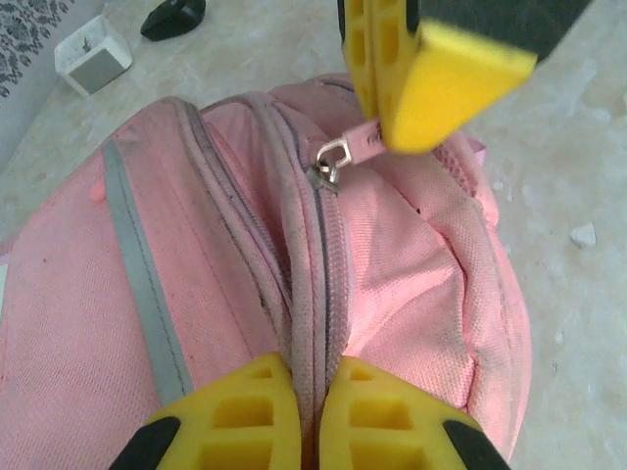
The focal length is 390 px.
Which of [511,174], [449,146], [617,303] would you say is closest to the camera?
[449,146]

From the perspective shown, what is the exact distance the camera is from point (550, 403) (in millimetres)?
188

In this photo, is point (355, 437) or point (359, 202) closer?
point (355, 437)

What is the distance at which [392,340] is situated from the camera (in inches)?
4.15

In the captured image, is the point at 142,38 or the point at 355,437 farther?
the point at 142,38

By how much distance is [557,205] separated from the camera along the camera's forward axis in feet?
0.766

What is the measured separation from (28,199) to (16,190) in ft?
0.113

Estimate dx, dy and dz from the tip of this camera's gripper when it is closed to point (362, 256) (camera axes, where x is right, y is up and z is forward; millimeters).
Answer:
(15, 29, 18)

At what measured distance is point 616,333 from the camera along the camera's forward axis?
0.633ft

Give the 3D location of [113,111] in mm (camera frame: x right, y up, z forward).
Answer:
(-235, 154, 463)

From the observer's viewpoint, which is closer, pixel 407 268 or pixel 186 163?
pixel 407 268

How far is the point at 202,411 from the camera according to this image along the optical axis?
6.6 cm

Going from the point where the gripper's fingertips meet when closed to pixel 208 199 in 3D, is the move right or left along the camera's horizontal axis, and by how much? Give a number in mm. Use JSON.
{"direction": "left", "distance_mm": 34}

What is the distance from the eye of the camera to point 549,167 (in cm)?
24.7

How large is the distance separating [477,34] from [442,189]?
5.1cm

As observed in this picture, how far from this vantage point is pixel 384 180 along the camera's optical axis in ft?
0.440

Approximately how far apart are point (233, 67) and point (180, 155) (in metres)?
0.318

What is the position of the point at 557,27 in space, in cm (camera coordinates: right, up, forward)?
(5.8, 4.9, 8.8)

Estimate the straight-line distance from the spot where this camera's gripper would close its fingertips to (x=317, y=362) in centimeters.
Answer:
1.7

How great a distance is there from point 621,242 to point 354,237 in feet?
0.619

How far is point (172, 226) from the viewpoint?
0.139 m

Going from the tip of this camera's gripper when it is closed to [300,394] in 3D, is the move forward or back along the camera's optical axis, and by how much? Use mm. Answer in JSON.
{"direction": "back", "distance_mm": 21}

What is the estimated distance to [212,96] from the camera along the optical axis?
40.9cm

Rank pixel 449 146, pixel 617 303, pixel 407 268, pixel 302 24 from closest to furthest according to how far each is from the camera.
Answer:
pixel 407 268 → pixel 449 146 → pixel 617 303 → pixel 302 24

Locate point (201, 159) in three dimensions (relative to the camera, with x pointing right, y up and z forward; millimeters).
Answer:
(-37, 27, 133)

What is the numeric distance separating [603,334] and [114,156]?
25.5cm

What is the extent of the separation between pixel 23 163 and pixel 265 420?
1.789ft
